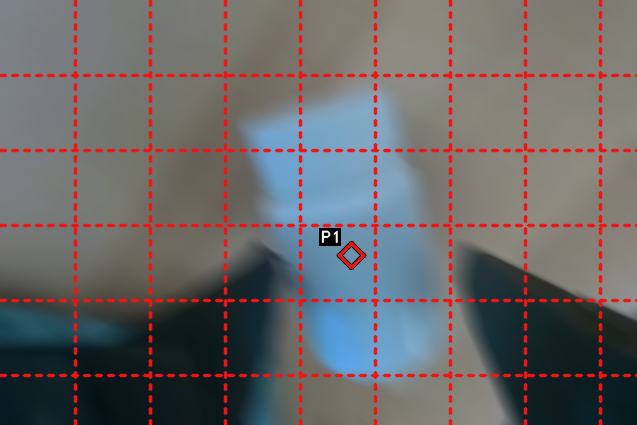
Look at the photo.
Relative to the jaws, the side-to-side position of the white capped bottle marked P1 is 6 millimetres to the left.
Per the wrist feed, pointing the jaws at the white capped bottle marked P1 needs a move up.
